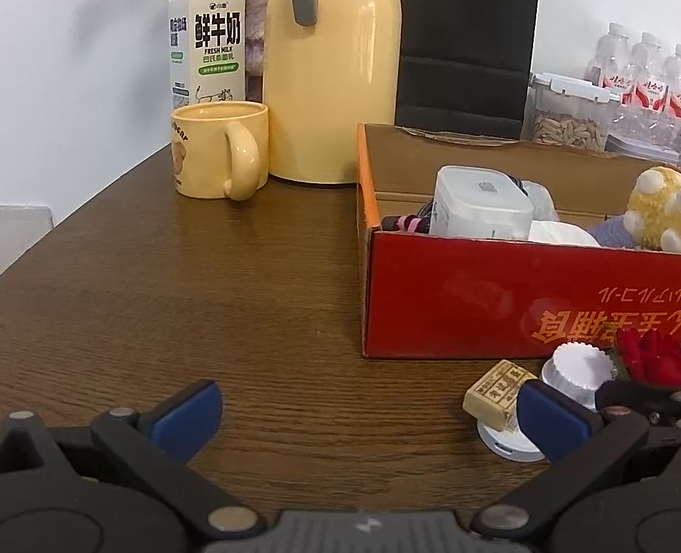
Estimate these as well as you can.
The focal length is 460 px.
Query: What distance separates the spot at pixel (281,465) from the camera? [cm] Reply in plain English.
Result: Measured from the camera, the spot at pixel (281,465) is 18 centimetres away.
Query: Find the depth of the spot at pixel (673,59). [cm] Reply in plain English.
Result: The range from the camera to the spot at pixel (673,59) is 53 centimetres.
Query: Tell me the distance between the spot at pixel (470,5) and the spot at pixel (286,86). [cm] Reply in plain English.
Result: Taking depth into account, the spot at pixel (470,5) and the spot at pixel (286,86) are 26 centimetres apart.
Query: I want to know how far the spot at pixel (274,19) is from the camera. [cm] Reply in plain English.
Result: The distance between the lens and the spot at pixel (274,19) is 39 centimetres.
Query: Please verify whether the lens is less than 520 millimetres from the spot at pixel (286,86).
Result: yes
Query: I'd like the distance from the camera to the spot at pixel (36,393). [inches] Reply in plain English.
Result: Looking through the camera, the spot at pixel (36,393) is about 8 inches away.
